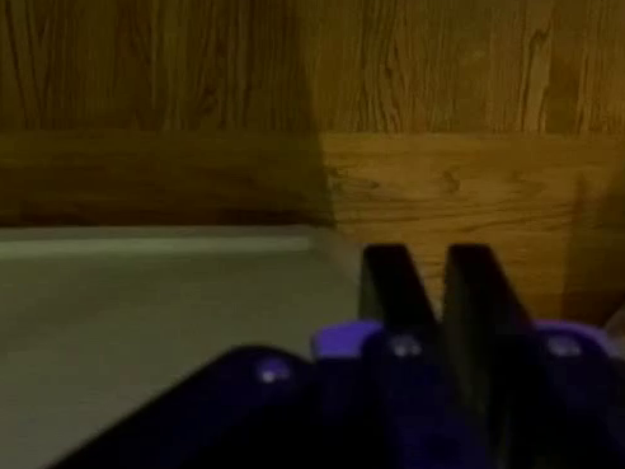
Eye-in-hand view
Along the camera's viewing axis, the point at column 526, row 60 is 55.3 inches out.
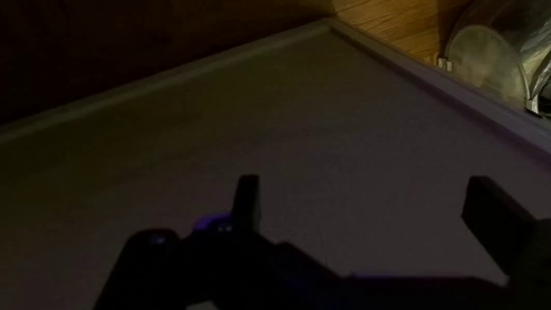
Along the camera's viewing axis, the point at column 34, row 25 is 45.7 inches out.
